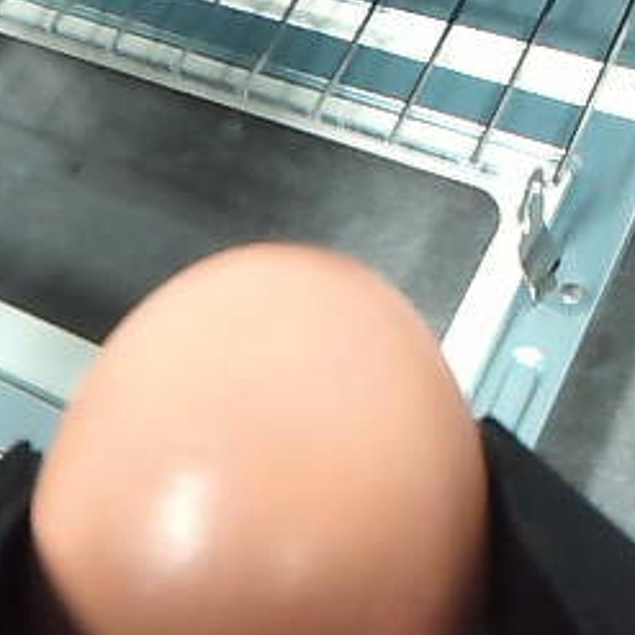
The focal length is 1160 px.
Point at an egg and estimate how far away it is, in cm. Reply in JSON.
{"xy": [260, 512], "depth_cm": 9.3}
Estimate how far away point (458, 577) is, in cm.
9.7
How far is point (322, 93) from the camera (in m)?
0.38
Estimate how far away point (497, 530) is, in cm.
10.1
